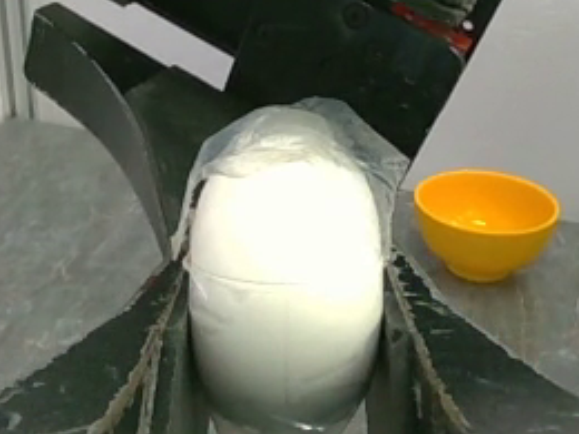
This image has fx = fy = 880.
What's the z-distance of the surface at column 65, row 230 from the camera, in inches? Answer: 29.2 in.
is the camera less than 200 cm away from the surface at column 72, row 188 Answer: Yes.
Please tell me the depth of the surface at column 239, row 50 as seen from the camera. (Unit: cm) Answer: 20.7 cm.
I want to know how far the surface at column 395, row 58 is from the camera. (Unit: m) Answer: 0.193 m.
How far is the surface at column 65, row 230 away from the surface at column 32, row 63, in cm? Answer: 53.7 cm.
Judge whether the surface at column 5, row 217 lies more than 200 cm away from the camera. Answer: No.
